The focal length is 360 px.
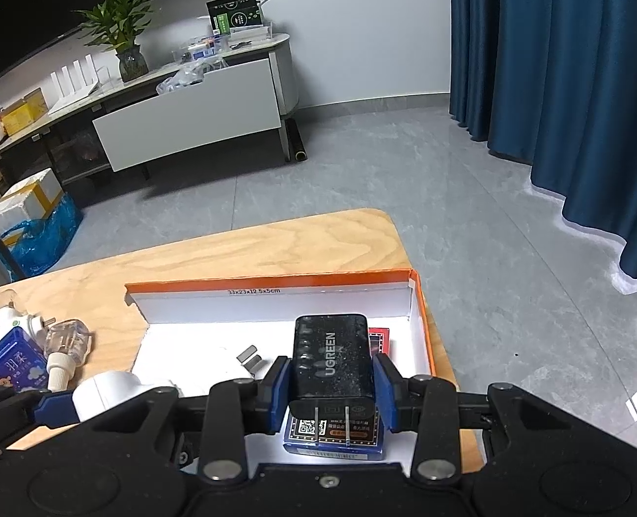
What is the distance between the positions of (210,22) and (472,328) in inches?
56.71

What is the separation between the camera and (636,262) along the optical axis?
0.659 meters

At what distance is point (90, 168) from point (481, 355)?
1.454m

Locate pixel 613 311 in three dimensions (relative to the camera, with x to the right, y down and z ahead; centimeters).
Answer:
(69.0, 11.5, 64.5)

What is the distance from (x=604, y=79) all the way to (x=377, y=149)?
2.802 feet

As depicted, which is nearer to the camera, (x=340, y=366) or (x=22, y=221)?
(x=340, y=366)

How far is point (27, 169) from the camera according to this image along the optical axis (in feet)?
3.702

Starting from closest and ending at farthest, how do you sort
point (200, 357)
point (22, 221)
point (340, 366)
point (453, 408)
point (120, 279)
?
point (453, 408) < point (340, 366) < point (200, 357) < point (120, 279) < point (22, 221)

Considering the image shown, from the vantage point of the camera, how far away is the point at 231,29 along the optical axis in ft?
3.864

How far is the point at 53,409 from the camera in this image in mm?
137

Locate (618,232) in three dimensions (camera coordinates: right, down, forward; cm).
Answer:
(83.7, -8.6, 77.1)

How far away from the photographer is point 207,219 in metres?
1.117

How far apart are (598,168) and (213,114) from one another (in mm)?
1123

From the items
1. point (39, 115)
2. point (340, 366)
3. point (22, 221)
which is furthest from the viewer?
point (39, 115)

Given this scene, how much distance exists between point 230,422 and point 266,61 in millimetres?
1103

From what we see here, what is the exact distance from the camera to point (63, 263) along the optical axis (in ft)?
3.543

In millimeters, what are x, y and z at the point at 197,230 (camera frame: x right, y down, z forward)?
(-372, -87, 1083)

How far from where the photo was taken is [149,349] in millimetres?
280

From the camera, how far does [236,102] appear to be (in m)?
1.044

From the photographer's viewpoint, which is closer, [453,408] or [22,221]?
[453,408]

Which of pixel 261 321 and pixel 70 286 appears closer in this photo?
pixel 261 321

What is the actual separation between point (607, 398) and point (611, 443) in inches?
28.47

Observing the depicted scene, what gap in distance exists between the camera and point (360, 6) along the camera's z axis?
4.046ft
